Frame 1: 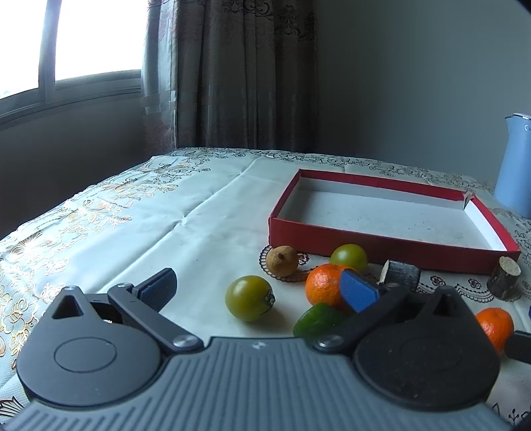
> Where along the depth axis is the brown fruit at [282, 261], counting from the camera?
208 mm
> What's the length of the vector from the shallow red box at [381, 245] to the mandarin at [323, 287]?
88 mm
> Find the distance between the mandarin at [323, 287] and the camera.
165 mm
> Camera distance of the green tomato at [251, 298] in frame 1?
161 mm
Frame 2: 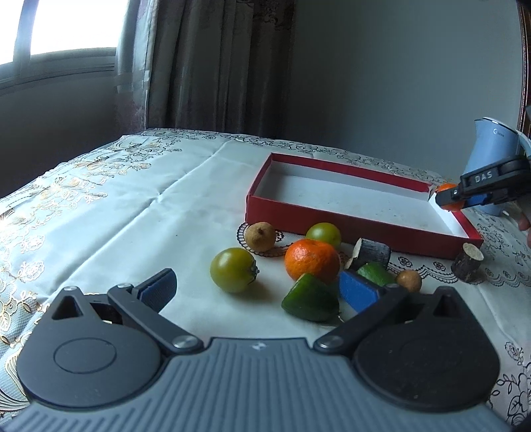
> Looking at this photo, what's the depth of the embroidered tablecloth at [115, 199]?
281 mm
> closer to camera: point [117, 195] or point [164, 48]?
Point [117, 195]
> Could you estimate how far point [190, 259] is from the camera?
211 mm
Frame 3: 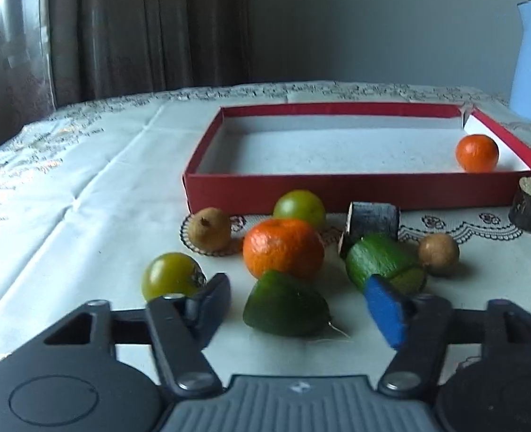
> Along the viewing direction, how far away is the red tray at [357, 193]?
247 mm
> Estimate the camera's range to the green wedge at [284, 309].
159 mm
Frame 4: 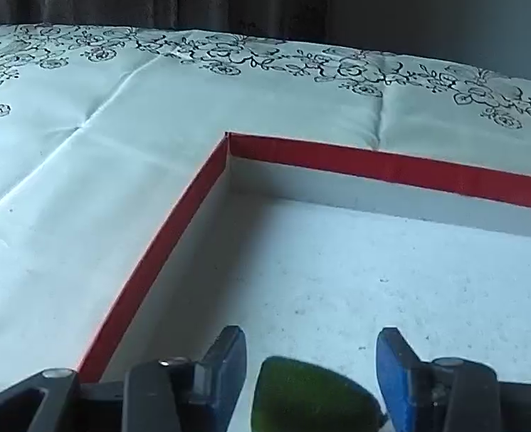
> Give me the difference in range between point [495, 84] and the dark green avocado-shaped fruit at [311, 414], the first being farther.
324 mm
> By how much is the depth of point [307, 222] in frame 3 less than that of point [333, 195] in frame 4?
67 mm
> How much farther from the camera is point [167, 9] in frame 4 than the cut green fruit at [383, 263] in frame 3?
641 mm
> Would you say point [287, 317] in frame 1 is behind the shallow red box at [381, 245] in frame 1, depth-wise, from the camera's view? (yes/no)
No
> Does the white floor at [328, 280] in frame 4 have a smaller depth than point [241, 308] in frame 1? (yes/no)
No
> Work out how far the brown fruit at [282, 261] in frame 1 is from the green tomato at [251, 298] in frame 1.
56 mm
